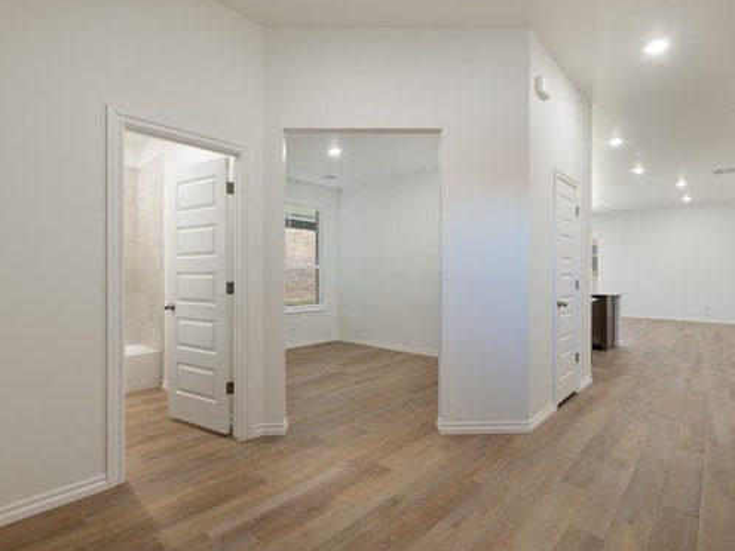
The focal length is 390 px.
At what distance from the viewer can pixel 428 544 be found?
1.73m

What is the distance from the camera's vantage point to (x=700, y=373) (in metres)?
4.69

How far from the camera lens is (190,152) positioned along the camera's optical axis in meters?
3.42

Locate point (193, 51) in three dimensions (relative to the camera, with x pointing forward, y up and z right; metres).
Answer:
(2.52, 1.43, -1.11)

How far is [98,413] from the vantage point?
2.13 metres

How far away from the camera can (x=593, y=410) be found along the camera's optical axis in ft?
11.1

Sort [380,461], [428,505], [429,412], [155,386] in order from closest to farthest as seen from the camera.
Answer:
1. [428,505]
2. [380,461]
3. [429,412]
4. [155,386]

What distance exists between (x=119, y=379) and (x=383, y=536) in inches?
64.5

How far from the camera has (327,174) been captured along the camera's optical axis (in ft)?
20.1

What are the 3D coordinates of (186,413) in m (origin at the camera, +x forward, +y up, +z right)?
(3.10, -1.09, -1.43)

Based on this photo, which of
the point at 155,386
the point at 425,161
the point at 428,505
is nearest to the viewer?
the point at 428,505

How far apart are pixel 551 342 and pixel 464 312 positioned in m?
0.94

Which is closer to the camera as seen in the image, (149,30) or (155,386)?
(149,30)

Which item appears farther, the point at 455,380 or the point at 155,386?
the point at 155,386

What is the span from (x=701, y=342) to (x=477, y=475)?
22.1 feet

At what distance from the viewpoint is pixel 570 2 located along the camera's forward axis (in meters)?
2.63

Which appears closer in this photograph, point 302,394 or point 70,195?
point 70,195

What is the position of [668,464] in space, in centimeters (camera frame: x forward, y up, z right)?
(248, -119, 189)

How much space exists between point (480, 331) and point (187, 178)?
2557 millimetres

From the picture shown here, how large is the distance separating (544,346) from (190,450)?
272cm

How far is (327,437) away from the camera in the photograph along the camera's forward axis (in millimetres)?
2869

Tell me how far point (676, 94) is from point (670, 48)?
1.02 metres

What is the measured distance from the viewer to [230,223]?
282 centimetres
